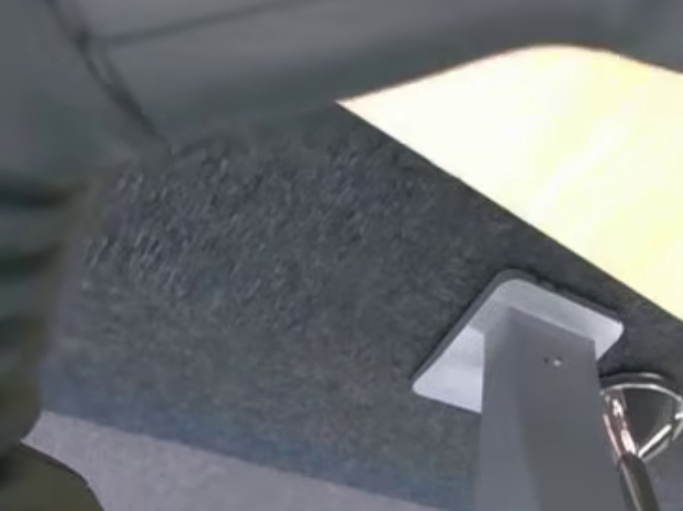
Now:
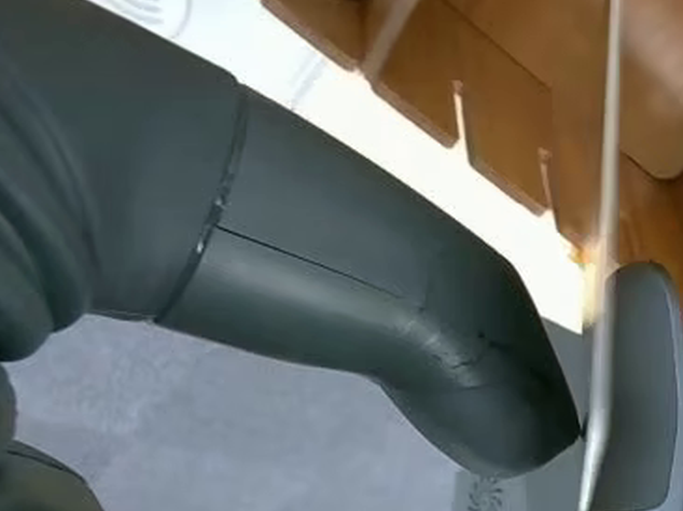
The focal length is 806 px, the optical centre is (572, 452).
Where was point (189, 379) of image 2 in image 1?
[192, 507]
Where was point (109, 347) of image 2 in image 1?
[111, 478]
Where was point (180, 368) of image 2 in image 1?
[182, 495]
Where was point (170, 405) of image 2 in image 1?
out of view
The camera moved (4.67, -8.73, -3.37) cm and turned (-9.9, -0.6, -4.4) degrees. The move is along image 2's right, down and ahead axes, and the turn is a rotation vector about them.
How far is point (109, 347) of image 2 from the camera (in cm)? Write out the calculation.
In image 1: (111, 478)
Lens distortion: small
Corrected for the turn = (111, 478) rotated by (9.9, 0.6, 4.4) degrees = (121, 303)
Parallax in y = 303 - 347 = -44 px
Pixels from centre = 303 - 452 = -149 px
Depth = (focal length · move down - pixels from centre · move ahead) / parallax = (806 · (-8.73) - (-149) · (-3.37)) / (-44) = (-7036.38 - 502.13) / (-44) = -7538.51 / (-44) = 171.3 cm
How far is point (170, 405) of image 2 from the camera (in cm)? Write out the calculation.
In image 1: out of view, so can't triangulate
Depth by eye ≈ 198.7 cm
